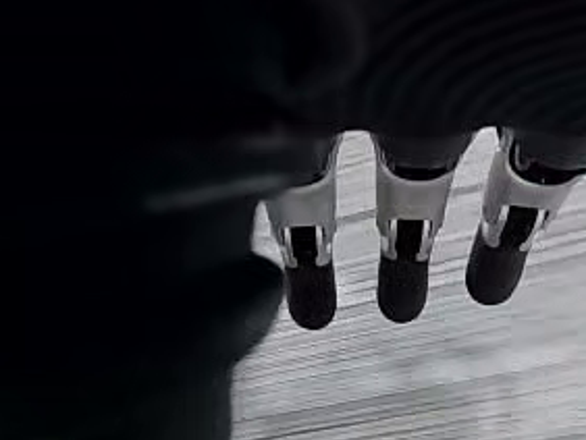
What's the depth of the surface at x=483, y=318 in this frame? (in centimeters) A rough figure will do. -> 54cm
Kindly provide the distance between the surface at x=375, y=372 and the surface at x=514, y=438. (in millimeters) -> 139mm
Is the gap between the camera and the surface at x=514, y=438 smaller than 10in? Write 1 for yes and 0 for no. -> 0
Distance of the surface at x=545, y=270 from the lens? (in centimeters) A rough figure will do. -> 54cm
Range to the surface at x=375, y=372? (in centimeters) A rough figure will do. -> 56cm
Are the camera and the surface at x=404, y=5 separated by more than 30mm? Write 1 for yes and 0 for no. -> 1
